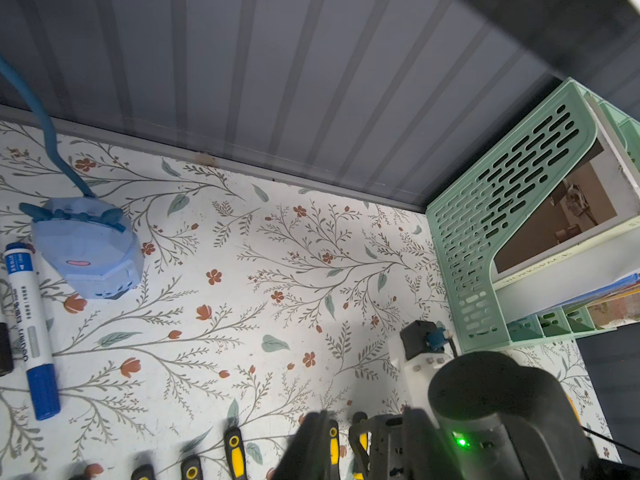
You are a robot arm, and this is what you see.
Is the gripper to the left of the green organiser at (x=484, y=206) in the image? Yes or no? Yes
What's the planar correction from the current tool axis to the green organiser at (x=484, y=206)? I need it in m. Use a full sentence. Aligning the claw with the green organiser at (x=484, y=206) in the tool frame takes 0.18 m right and 0.04 m down.
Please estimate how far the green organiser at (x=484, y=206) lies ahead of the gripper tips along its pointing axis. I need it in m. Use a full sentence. Ignoring sideways offset, the green organiser at (x=484, y=206) is ahead of the fingertips along the gripper's axis by 0.36 m.
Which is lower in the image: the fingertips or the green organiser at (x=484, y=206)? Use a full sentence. The fingertips are lower in the image.
